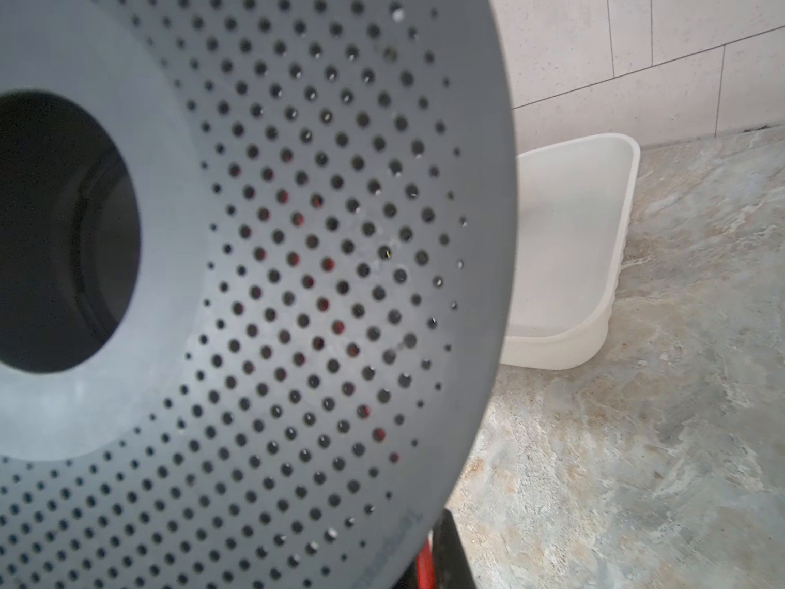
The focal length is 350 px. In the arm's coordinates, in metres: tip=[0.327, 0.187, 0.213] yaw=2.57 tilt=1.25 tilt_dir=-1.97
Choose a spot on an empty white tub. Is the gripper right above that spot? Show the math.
Empty white tub: at (569, 240)
Where the gripper would land: (425, 532)
Error right in the image ≈ 0.088 m
Error up in the image ≈ 0.304 m
Image right, in the arm's axes = (cos(yaw), sin(yaw)) = (cos(2.57), sin(2.57)) = (-0.841, 0.541)
Image up, in the arm's axes = (-sin(yaw), cos(yaw)) = (-0.541, -0.841)
Move = error right × image right + error up × image up = 0.088 × (-0.841, 0.541) + 0.304 × (-0.541, -0.841) = (-0.238, -0.208) m
Goal = tip + move = (0.327, 0.187) + (-0.238, -0.208) = (0.089, -0.021) m
Length of the move = √((-0.238)² + (-0.208)²) = 0.316 m
Lined up (within 0.02 m)? 0.316 ≥ 0.02, so no
